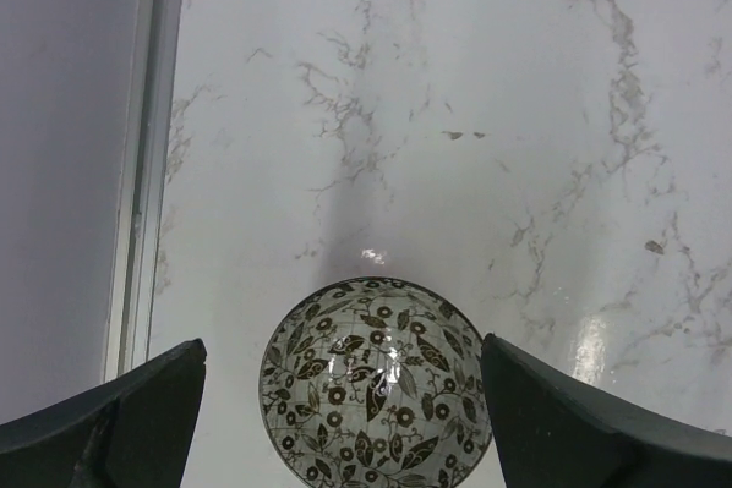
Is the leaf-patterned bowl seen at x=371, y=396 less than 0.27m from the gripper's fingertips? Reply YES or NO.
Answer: YES
